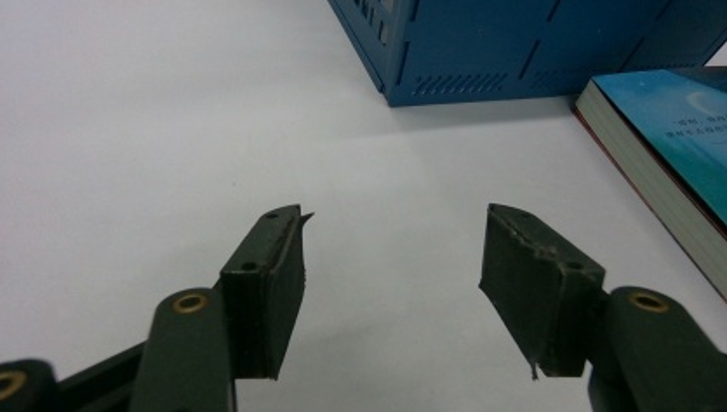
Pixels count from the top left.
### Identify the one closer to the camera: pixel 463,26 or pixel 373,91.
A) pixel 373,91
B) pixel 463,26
B

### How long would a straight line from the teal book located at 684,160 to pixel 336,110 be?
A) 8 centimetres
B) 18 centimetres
B

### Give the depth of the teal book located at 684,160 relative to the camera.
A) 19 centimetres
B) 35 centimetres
A

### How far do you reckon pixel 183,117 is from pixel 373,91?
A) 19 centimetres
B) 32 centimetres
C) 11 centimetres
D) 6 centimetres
C

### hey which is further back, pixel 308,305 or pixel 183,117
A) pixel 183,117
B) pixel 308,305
A

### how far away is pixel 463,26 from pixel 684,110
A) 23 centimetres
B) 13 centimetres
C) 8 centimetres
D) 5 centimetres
B

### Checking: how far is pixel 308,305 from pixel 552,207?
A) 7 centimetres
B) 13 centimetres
B

